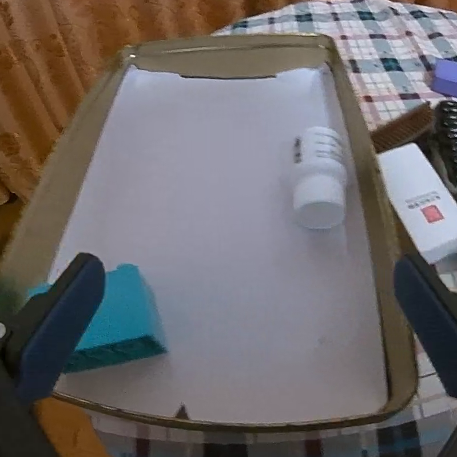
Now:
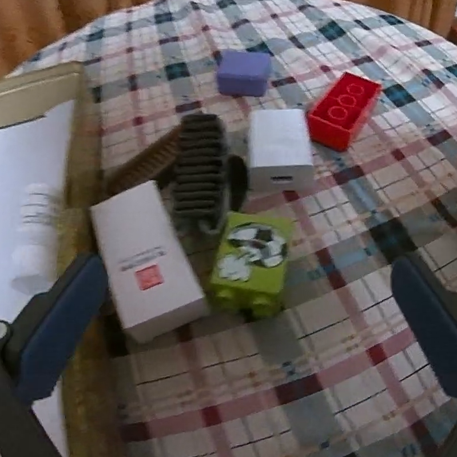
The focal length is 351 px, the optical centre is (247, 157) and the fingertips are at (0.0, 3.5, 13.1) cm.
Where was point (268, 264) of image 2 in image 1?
out of view
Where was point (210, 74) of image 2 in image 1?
[421, 73]
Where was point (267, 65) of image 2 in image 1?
out of view
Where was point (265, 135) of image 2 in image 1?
out of view
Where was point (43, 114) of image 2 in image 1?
[274, 75]
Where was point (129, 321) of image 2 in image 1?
[420, 246]
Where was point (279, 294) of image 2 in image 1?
out of view
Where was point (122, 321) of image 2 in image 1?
[415, 244]
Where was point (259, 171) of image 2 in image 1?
out of view
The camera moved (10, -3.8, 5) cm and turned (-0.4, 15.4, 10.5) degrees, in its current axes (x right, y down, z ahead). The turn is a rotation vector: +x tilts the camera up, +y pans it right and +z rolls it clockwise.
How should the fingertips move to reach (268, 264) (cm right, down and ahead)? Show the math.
In image 1: out of view, so can't triangulate
Depth by eye ≈ 14.9 cm
Right of the camera ≈ 0.9 cm
Down from the camera ≈ 4.7 cm
From the fingertips = (right, down, depth) - fingertips = (0.9, 4.7, 14.9) - (0.0, 3.5, 13.1) = (0.9, 1.2, 1.8) cm
Between the fingers? maybe
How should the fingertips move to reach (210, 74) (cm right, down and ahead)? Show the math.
In image 1: (421, 73)
Lens distortion: too large to triangulate
Depth by eye ≈ 30.3 cm
Right of the camera ≈ -3.3 cm
Down from the camera ≈ -7.3 cm
From the fingertips = (right, down, depth) - fingertips = (-3.3, -7.3, 30.3) - (0.0, 3.5, 13.1) = (-3.3, -10.8, 17.2) cm
Between the fingers? no
